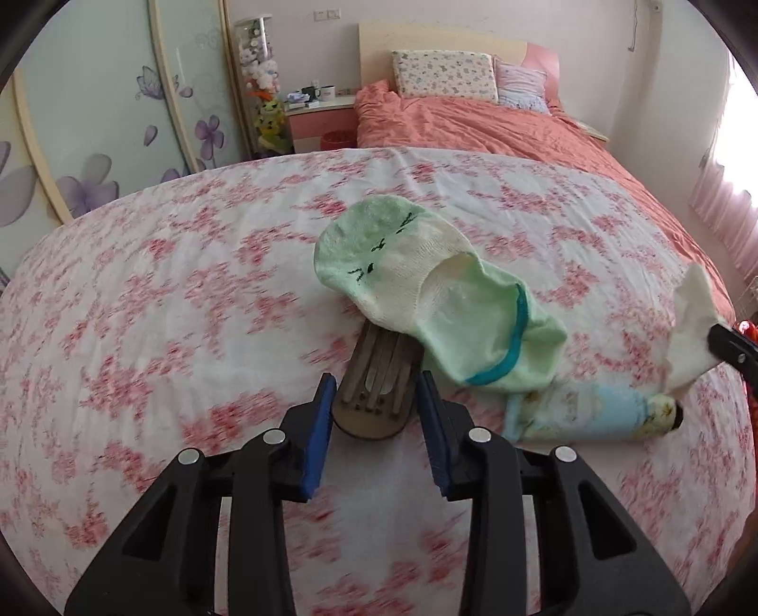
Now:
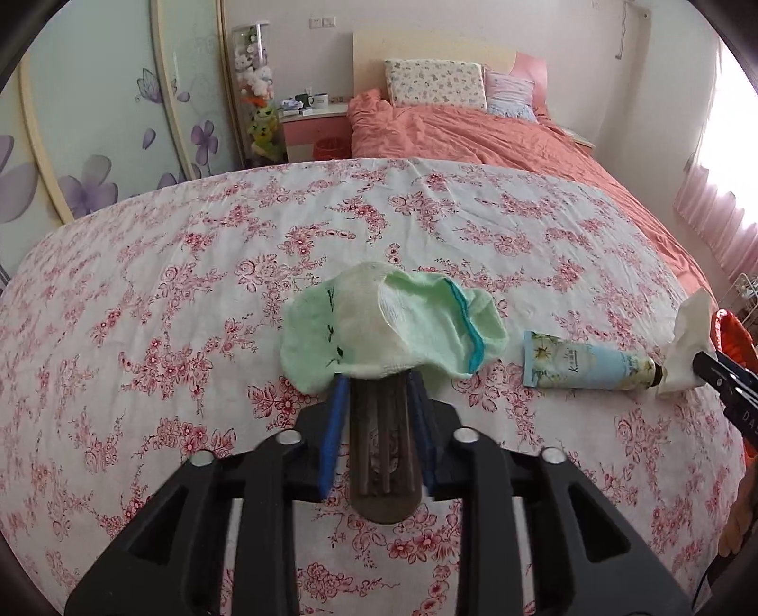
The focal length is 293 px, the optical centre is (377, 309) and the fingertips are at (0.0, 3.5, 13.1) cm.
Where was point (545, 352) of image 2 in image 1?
[536, 395]
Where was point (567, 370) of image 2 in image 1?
[564, 421]
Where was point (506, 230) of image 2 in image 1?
[502, 228]
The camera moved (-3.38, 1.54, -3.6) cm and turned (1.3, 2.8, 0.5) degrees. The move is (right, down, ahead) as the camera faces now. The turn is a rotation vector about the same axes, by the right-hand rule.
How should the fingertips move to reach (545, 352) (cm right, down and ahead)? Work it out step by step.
Same point in image 1: (536, 395)
Lens distortion: large, but it has little effect on this depth
With the camera's turn undone = (536, 395) rotated by (-1.3, -2.8, -0.5) degrees = (520, 399)
Shift in y = 399 - 352 = 47 px
Pixels from centre = 399 - 309 = 90 px
Depth = (focal length * move down - pixels from centre * move ahead) / shift = (293 * 1.54 - 90 * (-3.6)) / 47 = (451.22 - (-324)) / 47 = 775.22 / 47 = 16.5 cm
Right of the camera: about 10.8 cm
Down from the camera: about 2.8 cm
Offset = (right, down, depth) - fingertips = (10.8, 2.8, 16.5) - (0.0, 3.5, 13.1) = (10.8, -0.7, 3.4) cm
If I closed now, would that point be between the fingertips? no
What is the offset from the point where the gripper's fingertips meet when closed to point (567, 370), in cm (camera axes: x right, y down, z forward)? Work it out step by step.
Same point in image 1: (564, 421)
Lens distortion: too large to triangulate
Depth by eye: about 14.4 cm
Right of the camera: about 11.3 cm
Down from the camera: about 3.6 cm
Offset = (right, down, depth) - fingertips = (11.3, 3.6, 14.4) - (0.0, 3.5, 13.1) = (11.3, 0.1, 1.3) cm
If I closed now, would that point be between the fingertips? no
